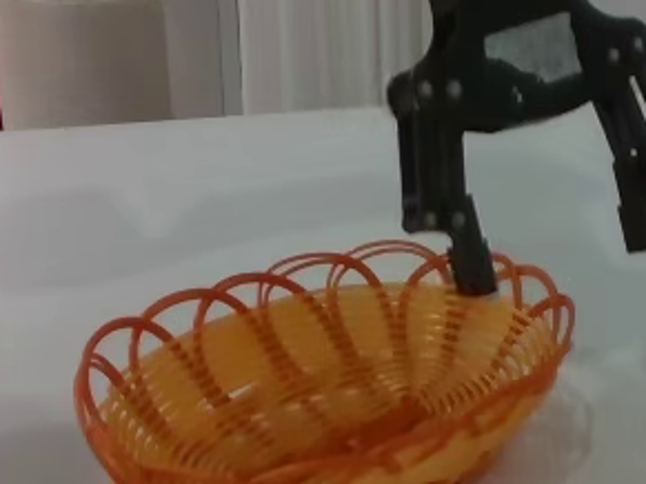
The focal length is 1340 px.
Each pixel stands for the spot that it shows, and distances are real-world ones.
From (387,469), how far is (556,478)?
0.254ft

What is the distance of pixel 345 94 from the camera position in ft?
6.18

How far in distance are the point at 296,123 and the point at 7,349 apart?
1.084ft

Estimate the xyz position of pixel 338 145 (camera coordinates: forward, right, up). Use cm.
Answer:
(79.0, 0.9, 5.6)

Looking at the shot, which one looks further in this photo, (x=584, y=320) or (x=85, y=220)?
(x=85, y=220)

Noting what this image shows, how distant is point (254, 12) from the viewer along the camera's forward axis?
185.2cm

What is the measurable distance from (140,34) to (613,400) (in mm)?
2275

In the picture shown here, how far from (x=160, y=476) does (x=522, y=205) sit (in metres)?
0.35

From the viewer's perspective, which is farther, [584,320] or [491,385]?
[584,320]

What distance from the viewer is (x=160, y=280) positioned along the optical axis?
1.987 feet

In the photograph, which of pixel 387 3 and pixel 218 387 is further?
pixel 387 3

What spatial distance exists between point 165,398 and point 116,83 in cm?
229.4

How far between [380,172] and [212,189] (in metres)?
0.09

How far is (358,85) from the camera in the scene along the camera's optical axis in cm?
187.1

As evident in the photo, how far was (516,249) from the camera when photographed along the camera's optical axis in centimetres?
62.8

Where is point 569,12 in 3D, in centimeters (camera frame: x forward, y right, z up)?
(42.8, 7.8, 7.3)

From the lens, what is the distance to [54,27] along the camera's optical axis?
264.2 cm

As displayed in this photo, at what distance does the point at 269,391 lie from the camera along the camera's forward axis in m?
0.47

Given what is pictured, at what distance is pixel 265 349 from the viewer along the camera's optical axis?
18.90 inches

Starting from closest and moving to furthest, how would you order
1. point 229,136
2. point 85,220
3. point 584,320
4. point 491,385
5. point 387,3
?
point 491,385 → point 584,320 → point 85,220 → point 229,136 → point 387,3

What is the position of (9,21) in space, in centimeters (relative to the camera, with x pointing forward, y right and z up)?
(268.2, -60.2, 42.5)

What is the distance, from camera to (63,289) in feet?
1.97

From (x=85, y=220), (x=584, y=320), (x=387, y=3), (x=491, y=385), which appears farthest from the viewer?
(x=387, y=3)
